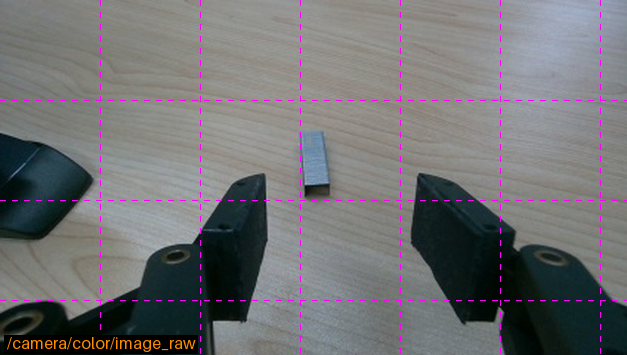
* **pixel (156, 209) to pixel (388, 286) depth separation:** 24mm
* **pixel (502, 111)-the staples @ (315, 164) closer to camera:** the staples @ (315, 164)
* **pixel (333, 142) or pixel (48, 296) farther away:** pixel (333, 142)
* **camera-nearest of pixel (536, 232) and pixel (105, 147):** pixel (536, 232)
